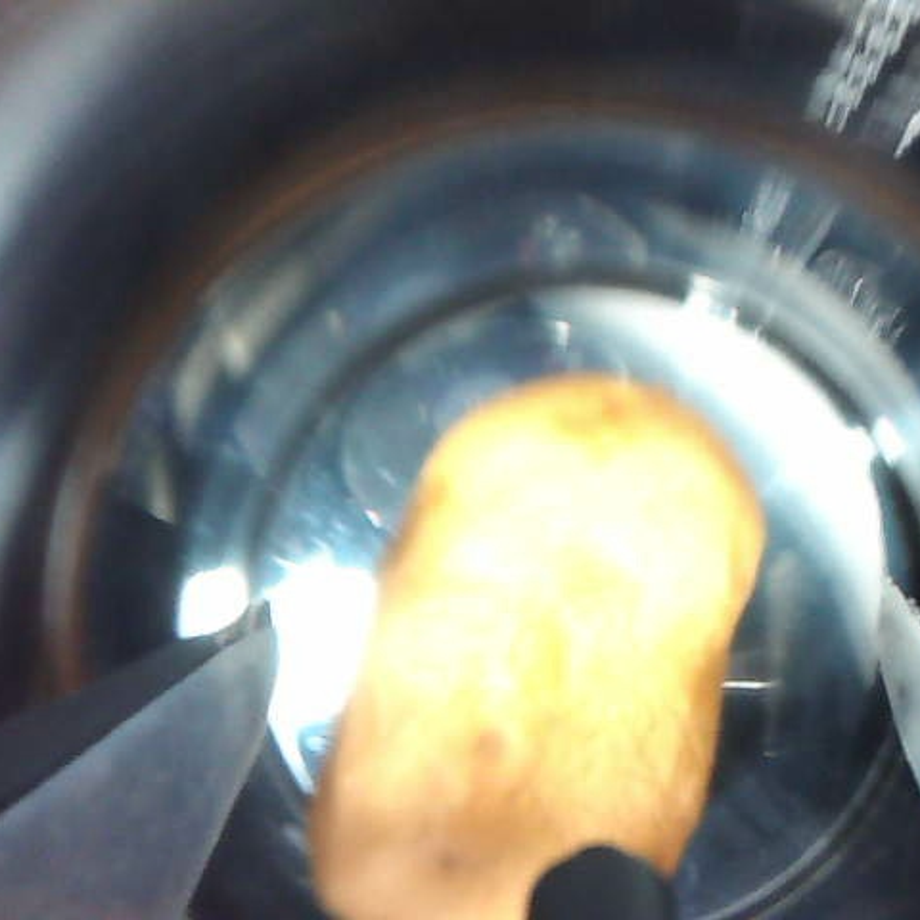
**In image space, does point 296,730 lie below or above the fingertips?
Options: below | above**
below

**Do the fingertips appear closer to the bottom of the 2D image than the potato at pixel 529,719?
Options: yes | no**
no

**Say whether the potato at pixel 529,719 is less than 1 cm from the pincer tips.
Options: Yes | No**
No

